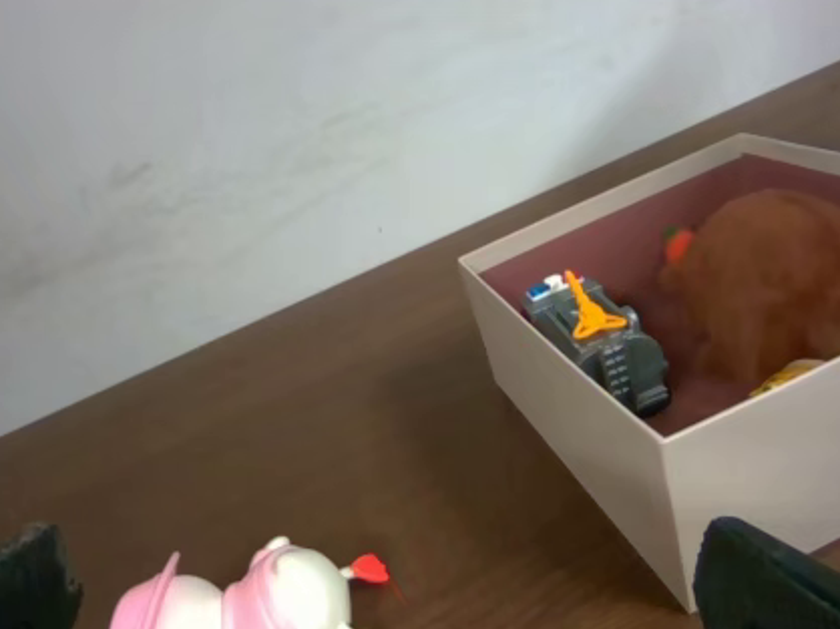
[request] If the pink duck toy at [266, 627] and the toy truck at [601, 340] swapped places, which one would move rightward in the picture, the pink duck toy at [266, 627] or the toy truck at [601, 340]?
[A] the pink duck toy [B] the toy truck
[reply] [A] the pink duck toy
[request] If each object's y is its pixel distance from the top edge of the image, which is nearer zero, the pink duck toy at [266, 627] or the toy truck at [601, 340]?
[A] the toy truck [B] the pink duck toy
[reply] [A] the toy truck
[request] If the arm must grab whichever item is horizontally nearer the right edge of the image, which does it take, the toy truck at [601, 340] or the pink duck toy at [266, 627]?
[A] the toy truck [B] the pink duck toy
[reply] [A] the toy truck
